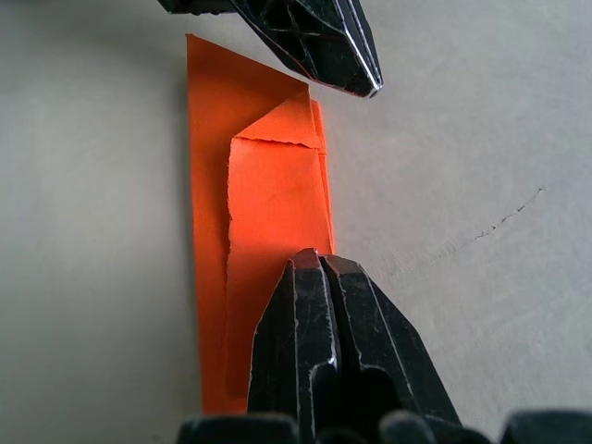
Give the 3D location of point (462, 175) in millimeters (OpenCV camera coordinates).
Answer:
(56, -15, 122)

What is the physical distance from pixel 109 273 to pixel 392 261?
8.8cm

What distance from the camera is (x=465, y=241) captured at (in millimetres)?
111

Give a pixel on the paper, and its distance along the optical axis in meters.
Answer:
(268,199), 0.115 meters

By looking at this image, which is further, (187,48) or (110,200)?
(187,48)

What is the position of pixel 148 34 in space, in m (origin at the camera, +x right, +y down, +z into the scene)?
(-0.067, -0.084, 0.162)

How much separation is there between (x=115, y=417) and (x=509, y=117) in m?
0.159

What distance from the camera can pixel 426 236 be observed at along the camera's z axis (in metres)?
0.113

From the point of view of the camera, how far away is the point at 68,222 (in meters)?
0.122

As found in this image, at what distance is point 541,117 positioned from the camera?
131 mm

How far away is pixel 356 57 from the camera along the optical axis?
4.02 inches

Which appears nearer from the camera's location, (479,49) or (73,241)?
(73,241)

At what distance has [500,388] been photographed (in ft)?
0.300

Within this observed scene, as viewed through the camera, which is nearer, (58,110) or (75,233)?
(75,233)

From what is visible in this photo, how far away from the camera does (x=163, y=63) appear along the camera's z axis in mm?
154

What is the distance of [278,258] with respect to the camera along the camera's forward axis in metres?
0.108

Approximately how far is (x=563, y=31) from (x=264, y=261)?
16.0 cm
